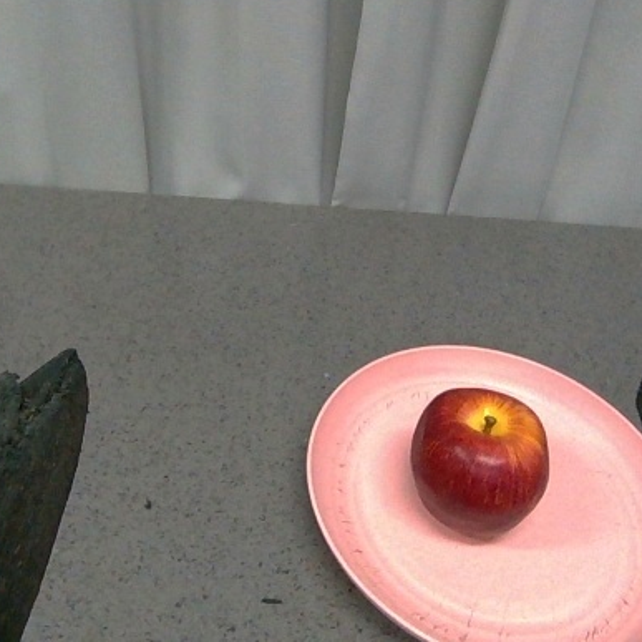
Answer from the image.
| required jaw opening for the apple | 7.4 cm. |
